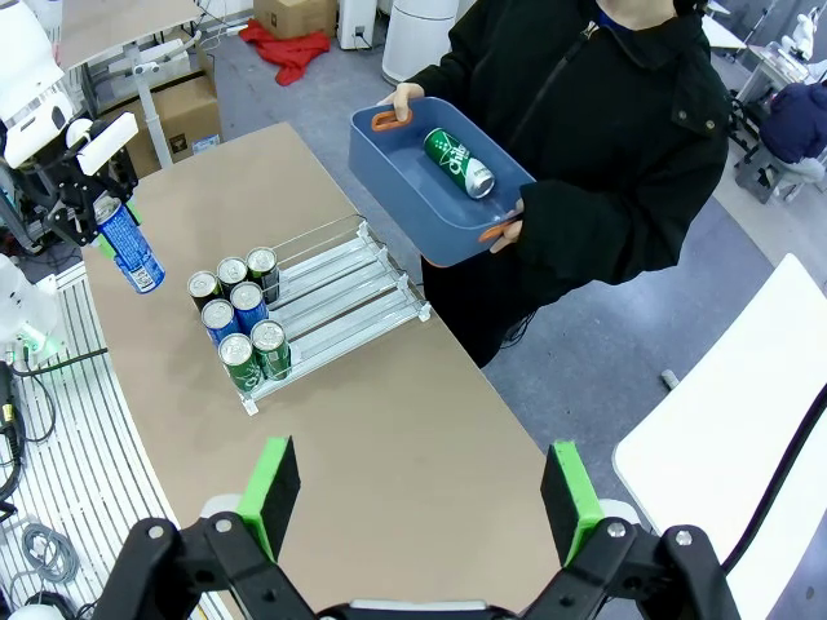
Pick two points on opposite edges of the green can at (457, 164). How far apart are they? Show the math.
Physical size ≈ 5.3 cm
Endpoints: (447, 175), (470, 151)
Size in the image = sqrt((470 - 447)^2 + (175 - 151)^2) = 33 px
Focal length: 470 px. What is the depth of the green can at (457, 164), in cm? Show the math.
Distance from the camera = focal length * physical size / size in the image = 470 * 5.3 / 33 = 75.5 cm
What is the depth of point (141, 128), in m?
1.70
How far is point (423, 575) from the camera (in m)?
0.67
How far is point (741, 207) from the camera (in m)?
2.72
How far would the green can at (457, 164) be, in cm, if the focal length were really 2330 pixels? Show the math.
Distance from the camera = focal length * physical size / size in the image = 2330 * 5.3 / 33 = 374.2 cm
